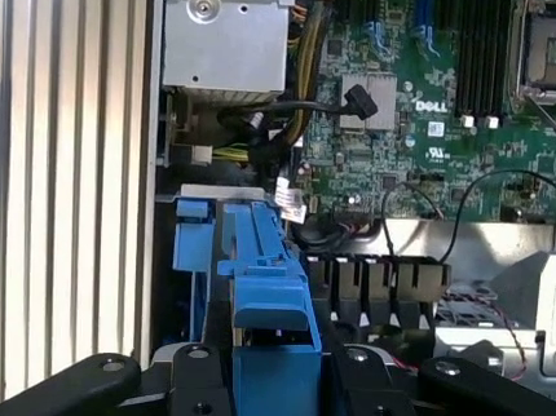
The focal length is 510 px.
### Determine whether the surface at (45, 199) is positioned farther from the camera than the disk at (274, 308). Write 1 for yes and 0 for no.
1

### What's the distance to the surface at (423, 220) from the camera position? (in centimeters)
Approx. 44.2 centimetres

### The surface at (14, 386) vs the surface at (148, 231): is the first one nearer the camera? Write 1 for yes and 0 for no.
0

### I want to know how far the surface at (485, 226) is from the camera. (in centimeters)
Approx. 45.9 centimetres

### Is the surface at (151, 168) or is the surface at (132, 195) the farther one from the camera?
The surface at (132, 195)

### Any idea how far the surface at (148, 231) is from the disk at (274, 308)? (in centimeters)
Approx. 15.3 centimetres

